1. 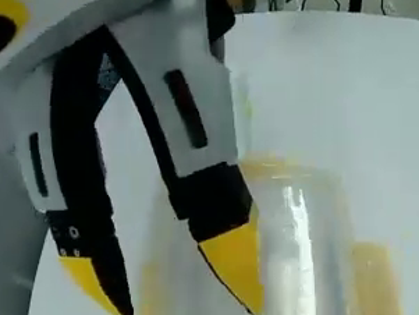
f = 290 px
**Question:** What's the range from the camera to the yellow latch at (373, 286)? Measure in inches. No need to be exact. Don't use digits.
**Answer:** seven inches

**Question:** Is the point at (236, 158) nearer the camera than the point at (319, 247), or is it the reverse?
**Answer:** the point at (236, 158)

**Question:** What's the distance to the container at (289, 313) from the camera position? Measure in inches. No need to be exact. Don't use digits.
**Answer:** seven inches

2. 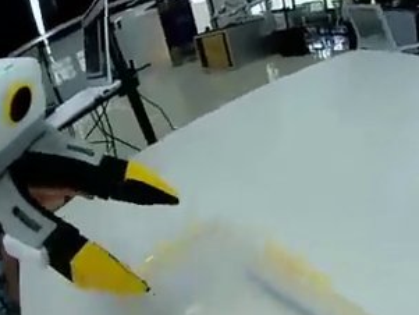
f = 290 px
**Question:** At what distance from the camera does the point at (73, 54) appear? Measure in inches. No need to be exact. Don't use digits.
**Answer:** two hundred fourteen inches

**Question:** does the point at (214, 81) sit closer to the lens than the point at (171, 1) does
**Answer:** yes

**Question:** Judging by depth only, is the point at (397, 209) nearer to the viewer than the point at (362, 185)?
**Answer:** yes

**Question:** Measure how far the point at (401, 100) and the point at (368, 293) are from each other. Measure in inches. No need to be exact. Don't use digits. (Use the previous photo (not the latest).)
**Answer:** nine inches

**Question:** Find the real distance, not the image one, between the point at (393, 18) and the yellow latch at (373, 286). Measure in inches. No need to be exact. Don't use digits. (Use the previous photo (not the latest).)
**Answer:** twenty inches

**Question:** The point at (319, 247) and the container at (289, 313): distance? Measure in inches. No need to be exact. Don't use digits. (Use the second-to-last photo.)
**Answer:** two inches

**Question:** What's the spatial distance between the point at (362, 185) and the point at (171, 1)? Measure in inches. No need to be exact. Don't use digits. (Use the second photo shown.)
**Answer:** two hundred fifty inches

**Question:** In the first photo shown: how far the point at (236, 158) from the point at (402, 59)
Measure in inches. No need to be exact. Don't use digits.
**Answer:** fifteen inches

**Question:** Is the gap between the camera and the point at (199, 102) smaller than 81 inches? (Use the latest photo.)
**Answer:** no

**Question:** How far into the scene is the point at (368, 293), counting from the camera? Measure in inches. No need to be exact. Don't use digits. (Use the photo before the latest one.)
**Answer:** seven inches

